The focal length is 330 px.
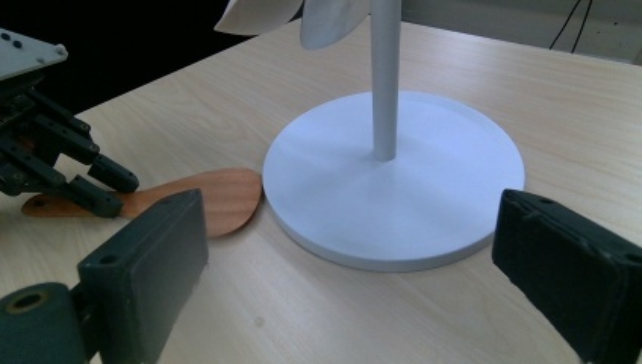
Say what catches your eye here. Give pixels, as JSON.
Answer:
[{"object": "spatula", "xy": [205, 199]}]

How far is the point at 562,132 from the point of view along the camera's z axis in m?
0.286

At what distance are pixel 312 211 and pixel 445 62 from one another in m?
0.286

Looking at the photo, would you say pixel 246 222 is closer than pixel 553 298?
No

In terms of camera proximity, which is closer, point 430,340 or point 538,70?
point 430,340

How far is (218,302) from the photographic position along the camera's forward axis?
20.9 centimetres

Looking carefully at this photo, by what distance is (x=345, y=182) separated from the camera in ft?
0.848

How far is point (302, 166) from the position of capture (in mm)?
280

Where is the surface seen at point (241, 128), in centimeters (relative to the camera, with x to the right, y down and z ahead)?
(-8.6, -5.8, 35.7)

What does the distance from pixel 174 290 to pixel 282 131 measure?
25.6 cm

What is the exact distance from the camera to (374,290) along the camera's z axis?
203 mm

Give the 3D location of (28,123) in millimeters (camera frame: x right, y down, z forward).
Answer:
(-227, -45, 253)

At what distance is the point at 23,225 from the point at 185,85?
25.0 cm

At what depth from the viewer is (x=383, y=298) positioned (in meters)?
0.198

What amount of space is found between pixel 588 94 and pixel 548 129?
0.252 ft

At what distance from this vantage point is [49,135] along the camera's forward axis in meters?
0.262

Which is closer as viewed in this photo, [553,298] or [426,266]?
[553,298]

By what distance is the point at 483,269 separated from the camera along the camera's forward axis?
0.203 meters
